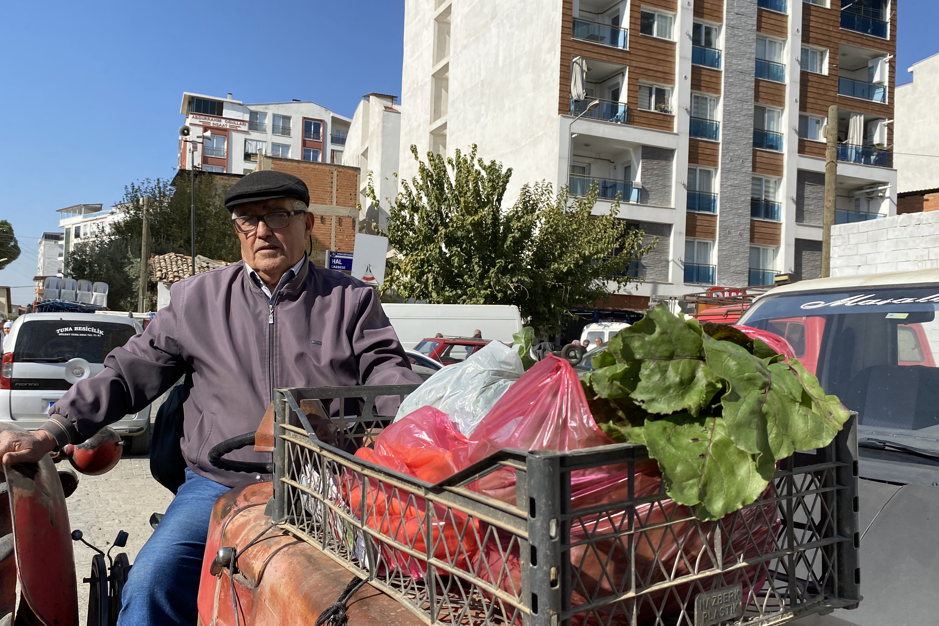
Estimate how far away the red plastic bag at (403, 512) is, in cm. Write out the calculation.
Edge pixels: (420, 408), (419, 578)
Physical size ~ 34.0 cm
Apparent size = sqrt((420 - 419)**2 + (578 - 408)**2) = 170 px
Focal length ~ 740 px
Depth = focal length * physical size / apparent size = 740 * 34.0 / 170 = 148.0 cm
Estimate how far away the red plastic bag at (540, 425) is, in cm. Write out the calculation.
Edge pixels: (470, 462), (583, 392)
Physical size ~ 24.3 cm
Apparent size = sqrt((583 - 470)**2 + (462 - 392)**2) = 133 px
Depth = focal length * physical size / apparent size = 740 * 24.3 / 133 = 135.2 cm
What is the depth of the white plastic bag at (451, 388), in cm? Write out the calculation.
Edge pixels: (394, 421), (517, 353)
Physical size ~ 35.3 cm
Apparent size = sqrt((517 - 394)**2 + (421 - 353)**2) = 141 px
Depth = focal length * physical size / apparent size = 740 * 35.3 / 141 = 185.3 cm
